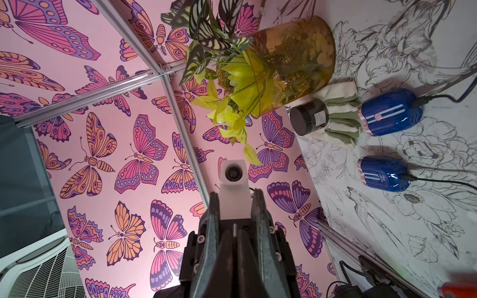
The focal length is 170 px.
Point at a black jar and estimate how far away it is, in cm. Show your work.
Position in the image: (308, 115)
Edges: (304, 103), (314, 130)
Apparent size = sqrt((314 - 304)^2 + (130 - 103)^2) = 29 px
Physical size: about 6.3 cm
Depth = focal length * physical size / apparent size = 170 * 6.3 / 29 = 36.9 cm
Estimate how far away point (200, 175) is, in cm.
64.6
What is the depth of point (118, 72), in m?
0.602
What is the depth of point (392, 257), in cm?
35.6
